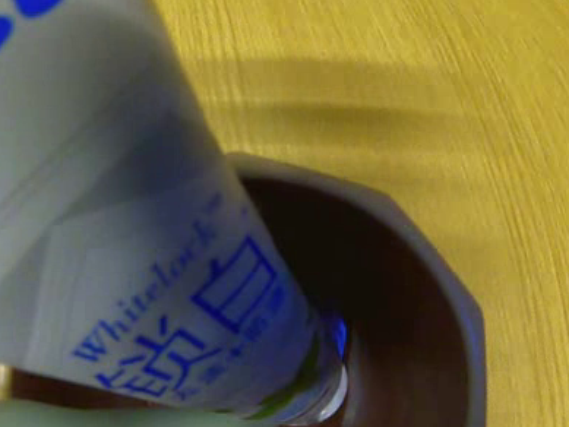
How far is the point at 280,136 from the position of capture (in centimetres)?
25.8

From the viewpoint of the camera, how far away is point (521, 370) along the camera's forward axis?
0.803 feet

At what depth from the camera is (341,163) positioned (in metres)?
0.26

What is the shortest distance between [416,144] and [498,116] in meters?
0.07

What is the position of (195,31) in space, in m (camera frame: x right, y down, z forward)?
(-0.053, -0.133, 0.273)

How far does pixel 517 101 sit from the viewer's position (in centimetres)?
29.4

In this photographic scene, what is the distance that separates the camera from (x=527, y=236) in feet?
0.88

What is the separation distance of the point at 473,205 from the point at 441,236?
0.03 m

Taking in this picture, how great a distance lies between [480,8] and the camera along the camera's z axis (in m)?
0.32

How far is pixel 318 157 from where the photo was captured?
25.7 centimetres

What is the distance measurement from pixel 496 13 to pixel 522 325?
0.875 ft

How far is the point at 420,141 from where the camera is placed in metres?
0.27

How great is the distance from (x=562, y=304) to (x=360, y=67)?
0.21m

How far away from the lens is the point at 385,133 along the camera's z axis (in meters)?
0.27

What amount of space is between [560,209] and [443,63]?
134 mm

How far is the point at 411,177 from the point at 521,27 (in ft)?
0.66

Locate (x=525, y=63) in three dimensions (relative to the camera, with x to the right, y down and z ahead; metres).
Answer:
(0.181, -0.136, 0.305)

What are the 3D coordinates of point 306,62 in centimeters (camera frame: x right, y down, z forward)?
(1.5, -10.6, 27.5)
